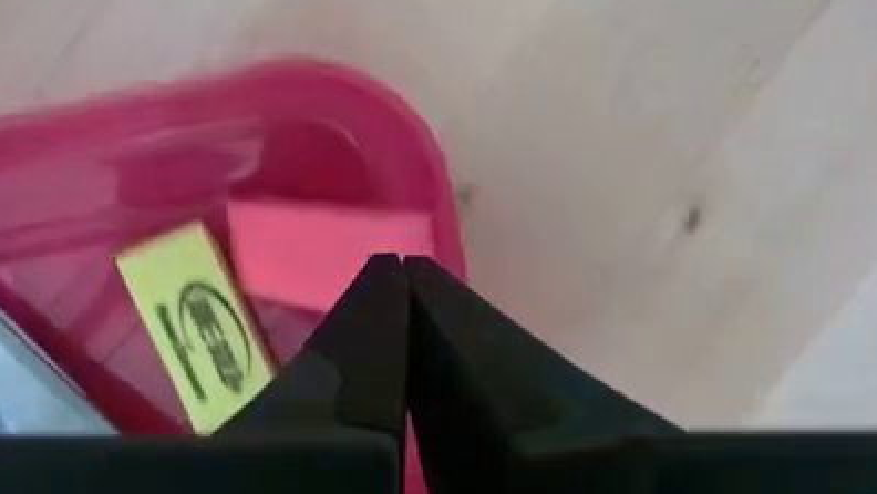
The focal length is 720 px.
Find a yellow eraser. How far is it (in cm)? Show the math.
Location: (198, 324)
Endpoints: (157, 347), (244, 306)
Size in pixels = √((244 - 157)² + (347 - 306)²) = 96 px
Real size ≈ 2.0 cm
Distance from the camera = focal length · real size / size in pixels = 720 · 2.0 / 96 = 15.0 cm
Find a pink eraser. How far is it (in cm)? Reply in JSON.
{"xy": [302, 244], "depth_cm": 13.6}
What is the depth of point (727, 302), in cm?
15.7
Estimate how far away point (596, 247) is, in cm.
15.5
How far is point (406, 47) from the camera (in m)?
0.150
